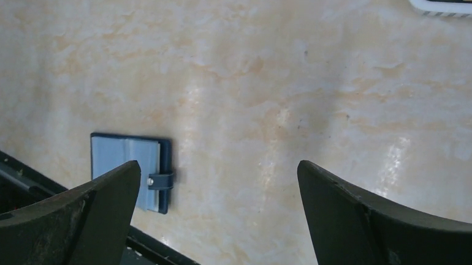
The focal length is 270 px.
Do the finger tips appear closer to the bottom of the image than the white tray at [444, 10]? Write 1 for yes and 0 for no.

1

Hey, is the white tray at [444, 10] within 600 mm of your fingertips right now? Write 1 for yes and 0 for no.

1

